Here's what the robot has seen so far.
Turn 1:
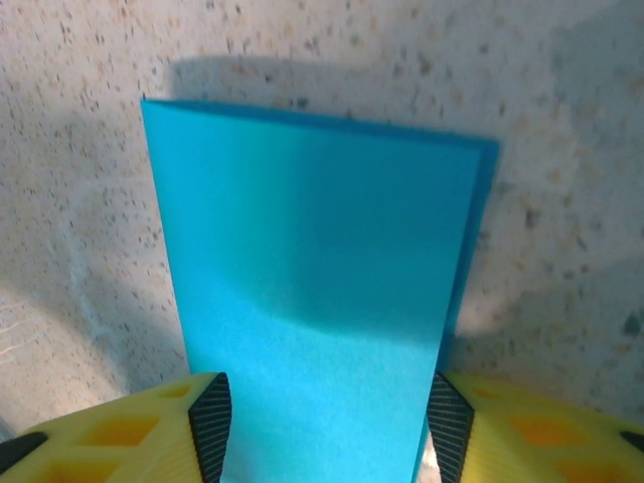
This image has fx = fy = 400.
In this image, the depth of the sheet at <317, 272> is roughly 4.0 in.
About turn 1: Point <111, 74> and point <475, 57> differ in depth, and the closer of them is point <475, 57>.
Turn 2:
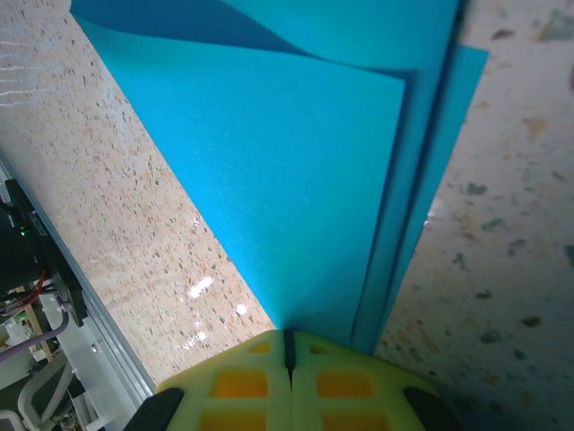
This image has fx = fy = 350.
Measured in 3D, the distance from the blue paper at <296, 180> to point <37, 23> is 6.8 in.
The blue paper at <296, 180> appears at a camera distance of 2.7 in.
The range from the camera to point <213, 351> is 5.5 in.
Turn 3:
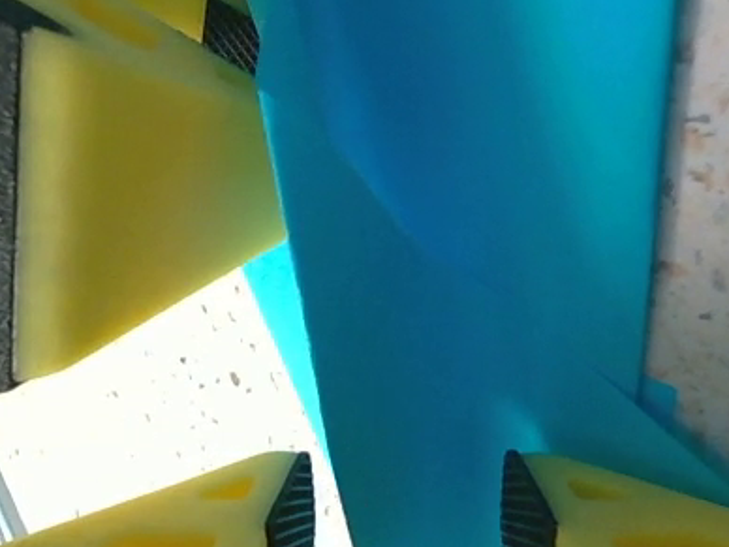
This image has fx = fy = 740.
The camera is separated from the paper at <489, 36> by 3.6 in.
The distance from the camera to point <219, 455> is 6.9 in.
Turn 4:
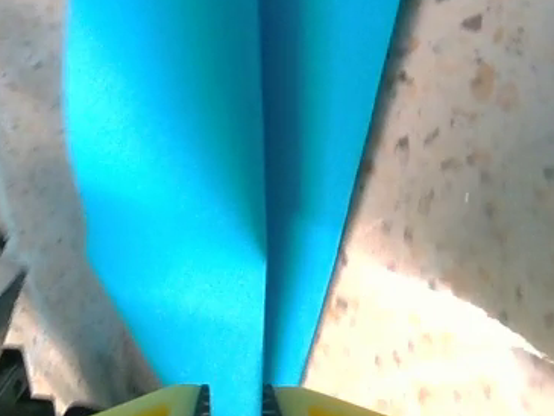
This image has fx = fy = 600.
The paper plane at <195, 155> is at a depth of 4.3 in.
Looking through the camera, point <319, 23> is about 4.0 in away.
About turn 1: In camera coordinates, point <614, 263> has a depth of 2.7 in.
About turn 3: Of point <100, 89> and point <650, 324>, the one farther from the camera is point <650, 324>.
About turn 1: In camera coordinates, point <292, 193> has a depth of 3.8 in.
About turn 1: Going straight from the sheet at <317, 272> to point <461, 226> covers 1.5 in.
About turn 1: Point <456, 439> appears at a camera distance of 3.0 in.
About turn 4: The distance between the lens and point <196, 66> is 4.0 in.
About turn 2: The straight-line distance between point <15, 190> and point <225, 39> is 17.2 in.
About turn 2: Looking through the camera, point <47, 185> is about 11.2 in away.
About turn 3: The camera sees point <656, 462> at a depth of 3.4 in.
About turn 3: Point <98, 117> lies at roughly 2.6 in from the camera.
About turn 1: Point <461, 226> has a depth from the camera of 3.1 in.
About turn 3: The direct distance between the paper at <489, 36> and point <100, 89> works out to 2.0 in.
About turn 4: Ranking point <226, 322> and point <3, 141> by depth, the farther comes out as point <3, 141>.
